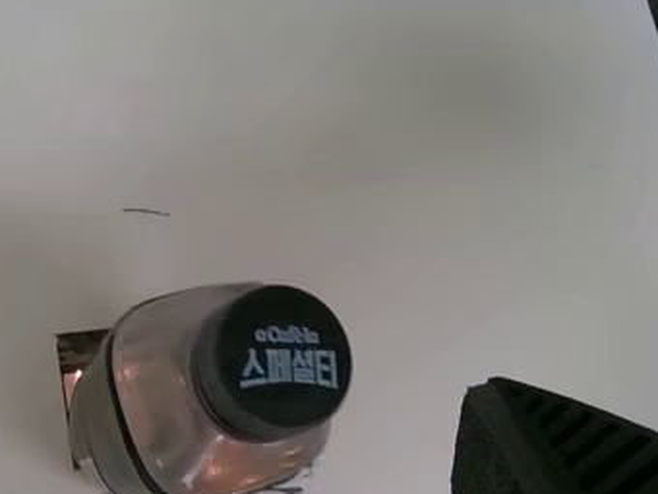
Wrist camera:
Query: If the robot grabbed at the view's centre and missed the bottle at x=208, y=394, on which side of the bottle at x=208, y=394 did that attempt land, left or right?
Result: Right.
Query: Imagine arms parked at each side of the frame. Which arm, left or right, would need to stretch less to reach the bottle at x=208, y=394?
Result: Left.
